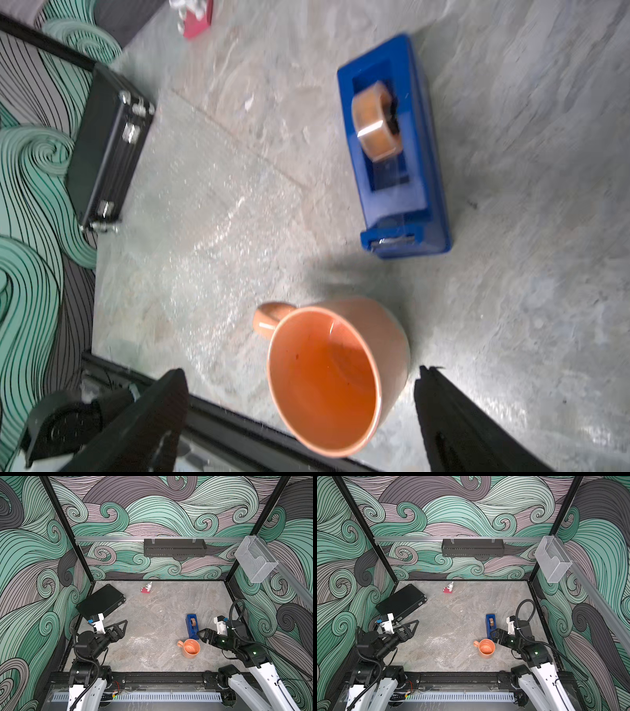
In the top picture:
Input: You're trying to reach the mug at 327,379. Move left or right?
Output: Right.
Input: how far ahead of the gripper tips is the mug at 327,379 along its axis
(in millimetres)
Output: ~98 mm.
